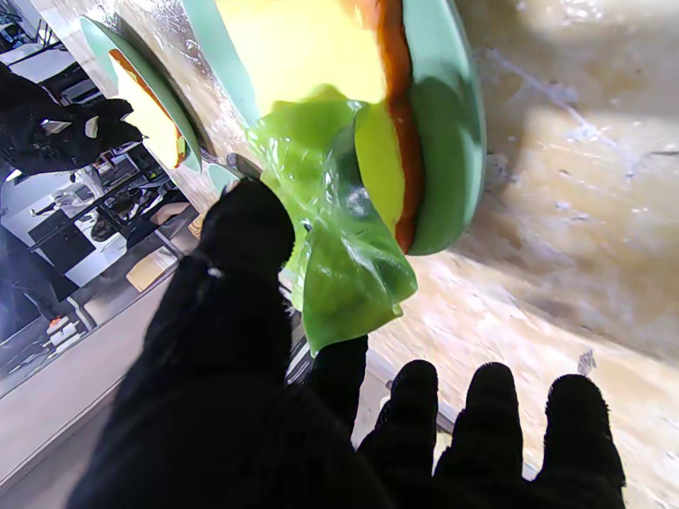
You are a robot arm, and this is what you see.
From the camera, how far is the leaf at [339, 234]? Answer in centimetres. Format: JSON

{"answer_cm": 13.0}

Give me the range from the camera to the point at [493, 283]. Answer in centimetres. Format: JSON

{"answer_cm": 19.8}

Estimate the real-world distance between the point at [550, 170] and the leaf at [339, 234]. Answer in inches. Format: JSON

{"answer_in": 2.9}

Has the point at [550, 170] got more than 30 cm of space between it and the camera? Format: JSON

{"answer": false}

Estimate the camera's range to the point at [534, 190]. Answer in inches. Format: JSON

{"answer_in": 5.4}

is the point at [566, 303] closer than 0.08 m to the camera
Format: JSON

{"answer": false}

